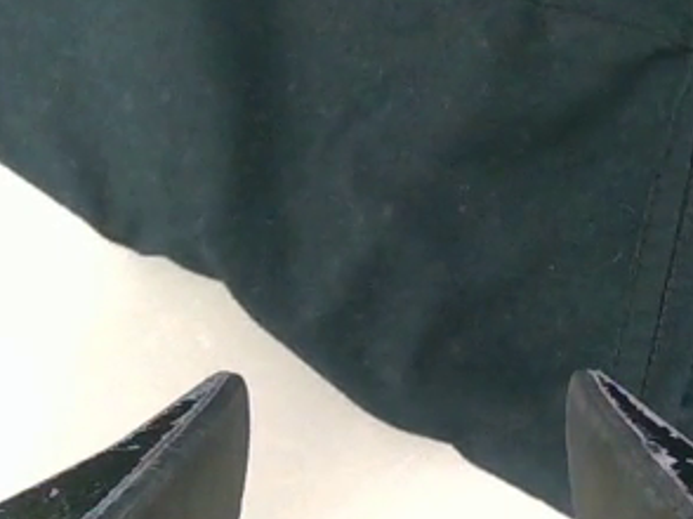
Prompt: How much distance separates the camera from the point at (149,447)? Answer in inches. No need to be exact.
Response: ~4 in

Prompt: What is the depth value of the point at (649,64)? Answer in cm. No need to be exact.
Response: ~18 cm

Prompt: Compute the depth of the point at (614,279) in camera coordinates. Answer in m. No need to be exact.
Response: ~0.19 m

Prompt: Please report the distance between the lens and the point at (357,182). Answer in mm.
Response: ~194 mm

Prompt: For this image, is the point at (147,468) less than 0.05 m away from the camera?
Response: no

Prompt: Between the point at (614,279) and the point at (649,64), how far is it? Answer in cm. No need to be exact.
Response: ~4 cm

